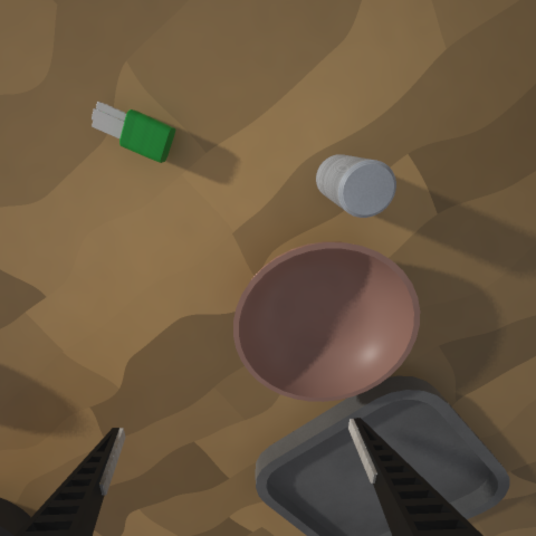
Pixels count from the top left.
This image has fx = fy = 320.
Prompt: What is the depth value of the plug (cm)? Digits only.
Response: 14.9

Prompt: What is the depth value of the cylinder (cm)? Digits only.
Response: 12.4

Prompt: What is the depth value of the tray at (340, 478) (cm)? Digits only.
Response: 24.7

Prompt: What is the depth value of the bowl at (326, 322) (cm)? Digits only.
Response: 19.6

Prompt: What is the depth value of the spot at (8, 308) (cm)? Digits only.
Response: 20.4

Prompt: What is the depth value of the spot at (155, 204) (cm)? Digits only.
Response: 17.7

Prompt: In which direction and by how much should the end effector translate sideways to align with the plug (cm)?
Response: 4.5 left

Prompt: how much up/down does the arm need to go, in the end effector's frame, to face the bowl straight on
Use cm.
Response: 1.4 up

